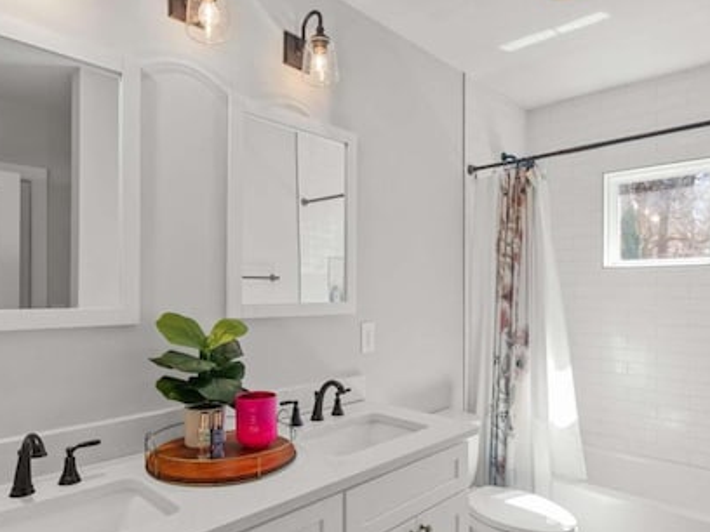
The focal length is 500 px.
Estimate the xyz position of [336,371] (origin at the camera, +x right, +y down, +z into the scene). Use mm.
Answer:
(-74, 416, 1934)

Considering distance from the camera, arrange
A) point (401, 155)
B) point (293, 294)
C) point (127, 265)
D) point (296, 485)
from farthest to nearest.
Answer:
point (401, 155) → point (293, 294) → point (127, 265) → point (296, 485)

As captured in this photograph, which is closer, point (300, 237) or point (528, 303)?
point (300, 237)

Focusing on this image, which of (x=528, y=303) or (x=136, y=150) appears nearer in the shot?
(x=136, y=150)

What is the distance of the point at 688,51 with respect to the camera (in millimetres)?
2572

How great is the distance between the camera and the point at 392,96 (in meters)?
2.28

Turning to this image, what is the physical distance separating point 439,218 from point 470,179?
0.37 meters

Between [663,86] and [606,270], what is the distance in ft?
3.41

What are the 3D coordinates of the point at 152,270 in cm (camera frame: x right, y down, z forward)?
(-58, 1, 141)

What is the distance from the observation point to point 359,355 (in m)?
2.04

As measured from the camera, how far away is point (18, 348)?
3.80 feet

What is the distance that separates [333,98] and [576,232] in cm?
192

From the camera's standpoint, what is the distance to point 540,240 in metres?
2.50

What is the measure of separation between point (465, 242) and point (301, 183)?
1.15 metres

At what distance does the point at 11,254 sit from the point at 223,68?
33.7 inches

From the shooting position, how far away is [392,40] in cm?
230

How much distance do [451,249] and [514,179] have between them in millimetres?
461

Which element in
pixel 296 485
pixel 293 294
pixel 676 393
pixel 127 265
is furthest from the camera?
pixel 676 393

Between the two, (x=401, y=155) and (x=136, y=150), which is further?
(x=401, y=155)

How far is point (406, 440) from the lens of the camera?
1.48 metres

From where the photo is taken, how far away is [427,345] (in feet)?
7.85

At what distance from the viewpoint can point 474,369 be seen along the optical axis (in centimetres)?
267

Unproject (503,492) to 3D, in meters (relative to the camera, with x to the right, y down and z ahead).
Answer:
(0.68, 1.05, 2.26)
